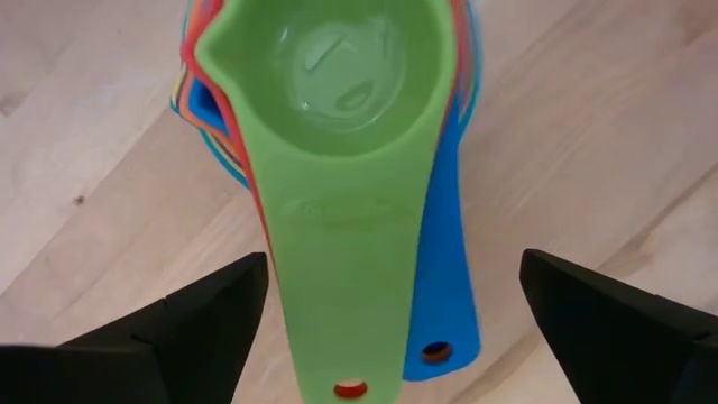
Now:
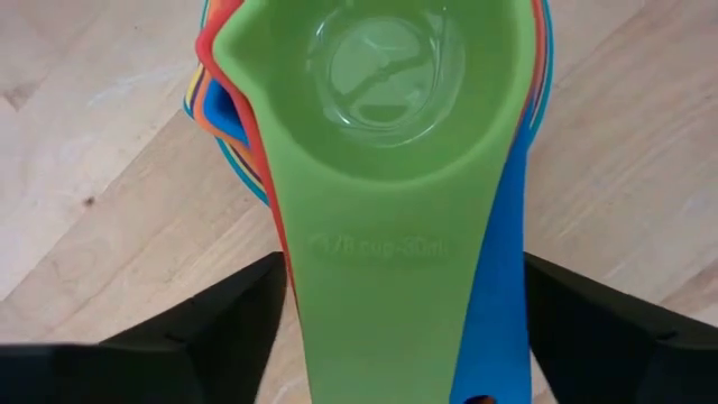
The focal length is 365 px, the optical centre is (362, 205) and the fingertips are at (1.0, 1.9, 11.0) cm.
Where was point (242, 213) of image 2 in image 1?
[225, 204]
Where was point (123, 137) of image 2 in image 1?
[111, 139]
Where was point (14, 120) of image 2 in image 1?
[5, 126]
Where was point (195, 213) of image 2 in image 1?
[181, 206]
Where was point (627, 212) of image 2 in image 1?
[565, 190]
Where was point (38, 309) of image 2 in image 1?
[33, 303]
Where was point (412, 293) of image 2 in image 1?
[369, 249]
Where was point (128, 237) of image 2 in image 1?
[118, 232]
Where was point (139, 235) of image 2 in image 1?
[129, 229]
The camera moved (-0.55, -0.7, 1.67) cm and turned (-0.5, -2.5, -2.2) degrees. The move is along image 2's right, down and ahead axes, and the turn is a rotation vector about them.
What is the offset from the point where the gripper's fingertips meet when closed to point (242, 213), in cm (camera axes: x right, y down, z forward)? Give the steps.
Same point in image 1: (225, 204)
Lens distortion: small
Corrected for the turn = (225, 204) rotated by (0.5, 2.5, 2.2) degrees = (243, 196)
Shift in y = 196 - 213 = -17 px
Pixels from centre = 196 - 205 = -9 px
Depth = (focal length * move down - pixels from centre * move ahead) / shift = (365 * (-0.7) - (-9) * 1.67) / (-17) = (-255.5 - (-15.03)) / (-17) = -240.47 / (-17) = 14.1 cm
Right of the camera = (x - centre x) * depth / focal length = (242 - 362) * 14.1 / 365 = -4.6 cm
Down from the camera = (y - centre y) * depth / focal length = (213 - 205) * 14.1 / 365 = 0.3 cm
From the fingertips = (right, down, depth) - fingertips = (-4.6, 0.3, 14.1) - (1.0, 1.9, 11.0) = (-5.6, -1.6, 3.1) cm
Between the fingers? no
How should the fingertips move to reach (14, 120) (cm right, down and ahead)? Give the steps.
Same point in image 1: (5, 126)
Lens distortion: small
Corrected for the turn = (5, 126) rotated by (0.5, 2.5, 2.2) degrees = (37, 113)
Shift in x = 37 - 14 = 23 px
Pixels from centre = 37 - 362 = -325 px
Depth = (focal length * move right - pixels from centre * move ahead) / shift = (365 * (-0.55) - (-325) * 1.67) / 23 = (-200.75 - (-542.75)) / 23 = 342 / 23 = 14.9 cm
Right of the camera ~ -14.4 cm
Down from the camera ~ -3.5 cm
From the fingertips = (right, down, depth) - fingertips = (-14.4, -3.5, 14.9) - (1.0, 1.9, 11.0) = (-15.4, -5.4, 3.9) cm
Between the fingers? no
